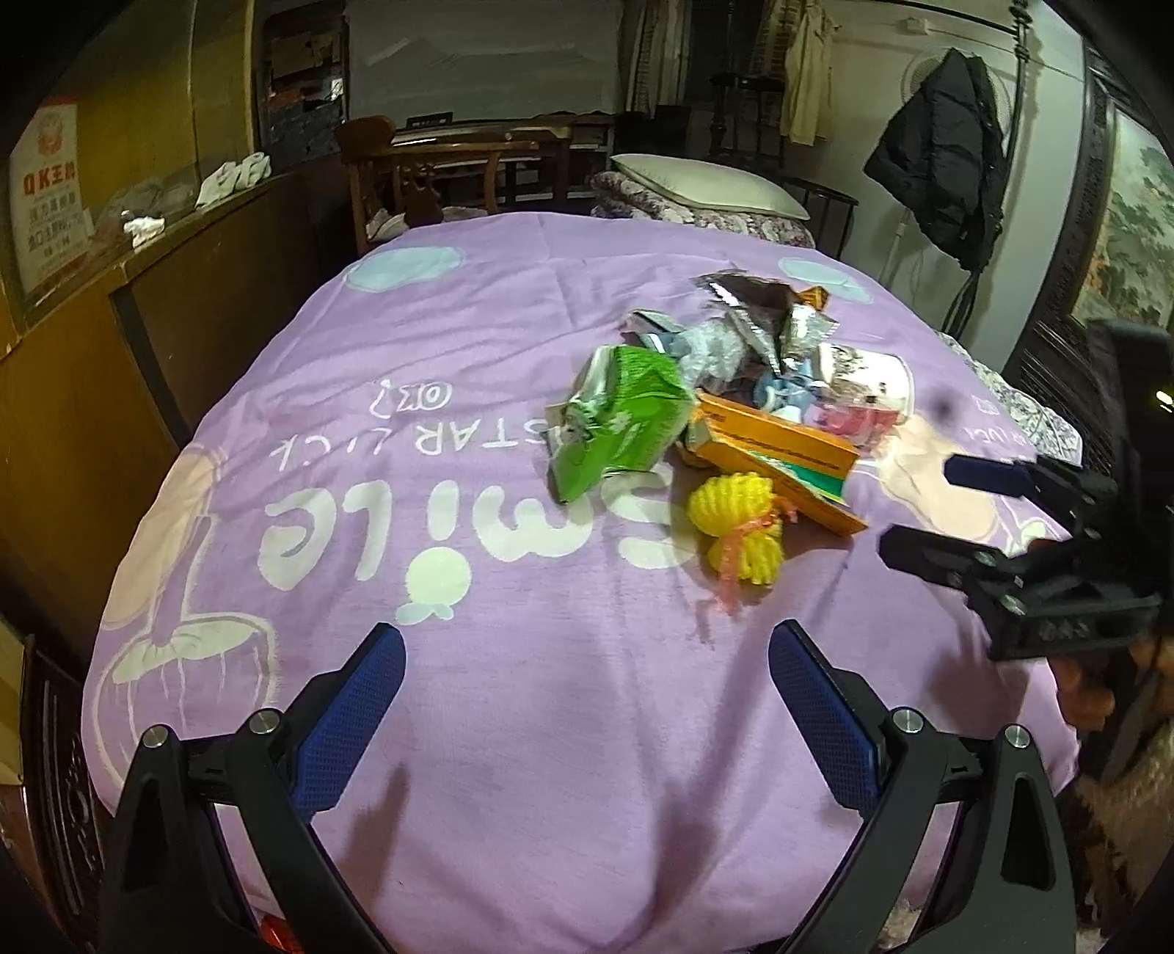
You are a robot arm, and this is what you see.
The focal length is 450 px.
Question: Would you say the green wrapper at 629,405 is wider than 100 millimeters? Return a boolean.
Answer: False

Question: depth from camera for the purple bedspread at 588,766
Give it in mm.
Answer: 156 millimeters.

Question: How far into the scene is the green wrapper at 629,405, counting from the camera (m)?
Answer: 0.209 meters.

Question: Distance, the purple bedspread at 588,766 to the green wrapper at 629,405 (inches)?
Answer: 6.3 inches.

